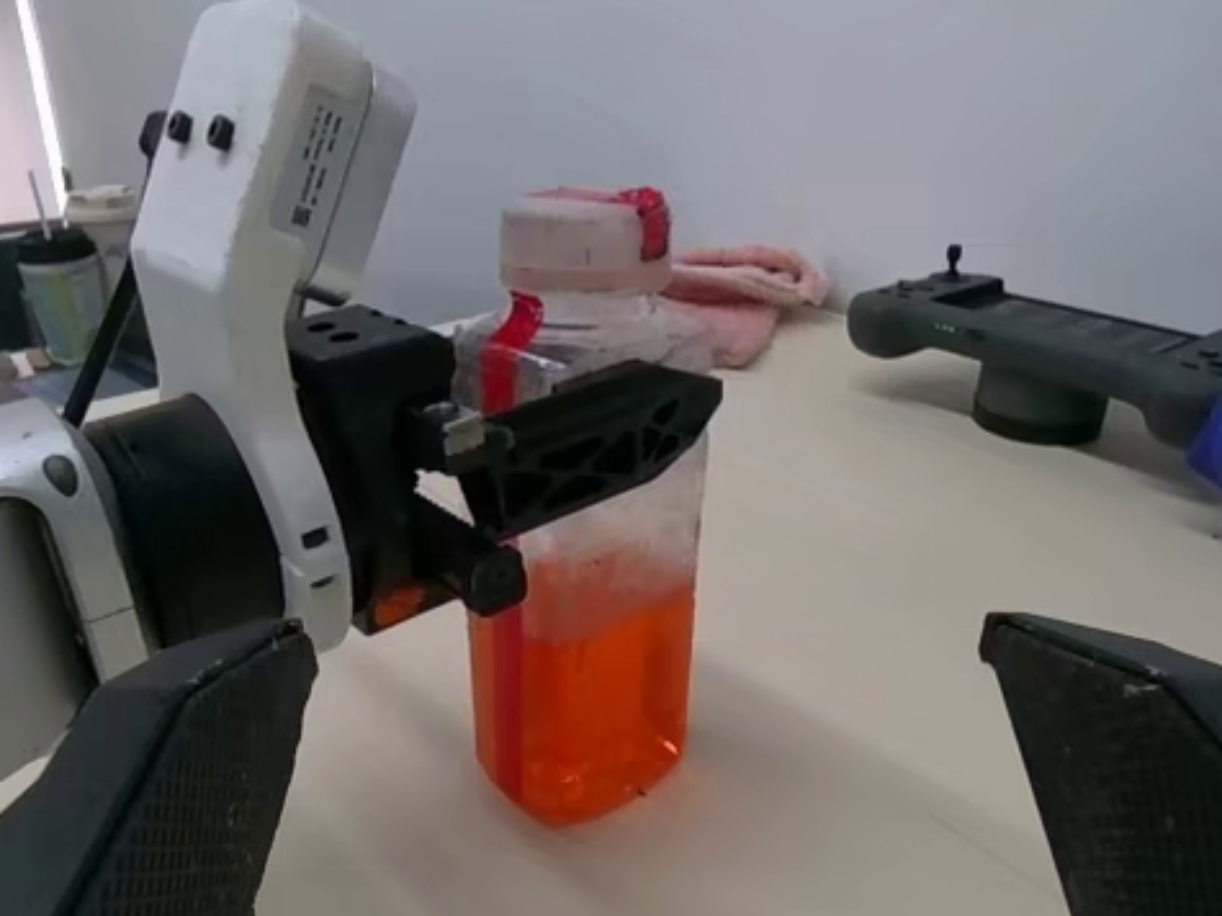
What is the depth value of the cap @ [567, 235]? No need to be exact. Its depth is about 8 in.
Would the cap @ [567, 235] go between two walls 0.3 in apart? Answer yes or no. no
